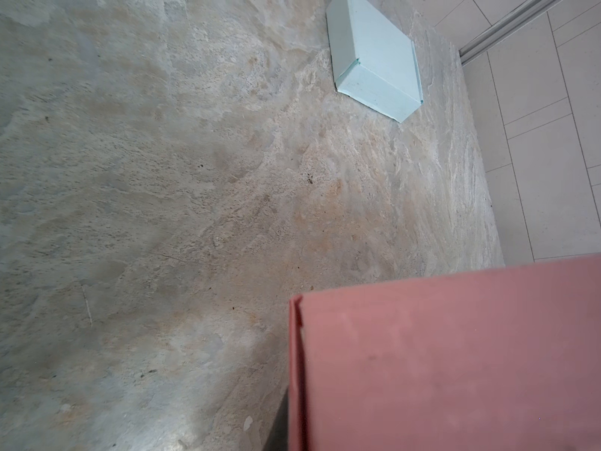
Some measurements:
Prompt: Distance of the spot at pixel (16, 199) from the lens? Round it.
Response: 15 centimeters, roughly.

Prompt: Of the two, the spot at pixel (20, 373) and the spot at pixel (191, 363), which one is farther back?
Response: It's the spot at pixel (191, 363).

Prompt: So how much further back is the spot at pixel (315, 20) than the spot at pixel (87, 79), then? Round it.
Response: 16 centimeters more distance.

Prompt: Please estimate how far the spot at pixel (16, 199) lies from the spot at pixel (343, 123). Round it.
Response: Close to 31 centimeters.

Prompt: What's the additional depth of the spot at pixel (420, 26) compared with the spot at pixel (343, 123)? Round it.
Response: The gap is 22 centimeters.

